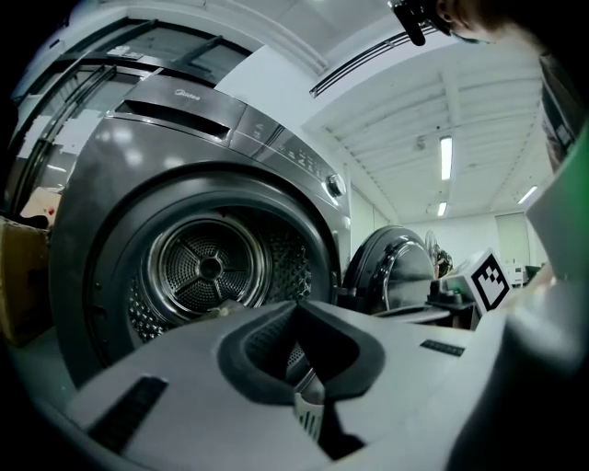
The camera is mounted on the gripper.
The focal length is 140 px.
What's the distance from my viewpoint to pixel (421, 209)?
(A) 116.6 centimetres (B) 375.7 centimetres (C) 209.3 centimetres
(B) 375.7 centimetres
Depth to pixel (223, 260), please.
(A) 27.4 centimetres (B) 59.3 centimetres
(B) 59.3 centimetres
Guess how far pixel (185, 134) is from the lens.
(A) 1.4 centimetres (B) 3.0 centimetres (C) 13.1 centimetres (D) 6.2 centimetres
(C) 13.1 centimetres
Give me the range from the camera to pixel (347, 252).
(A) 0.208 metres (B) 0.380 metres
(B) 0.380 metres
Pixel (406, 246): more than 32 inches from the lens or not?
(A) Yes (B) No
(B) No
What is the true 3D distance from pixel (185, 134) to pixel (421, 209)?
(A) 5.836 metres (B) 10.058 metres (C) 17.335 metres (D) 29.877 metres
(A) 5.836 metres
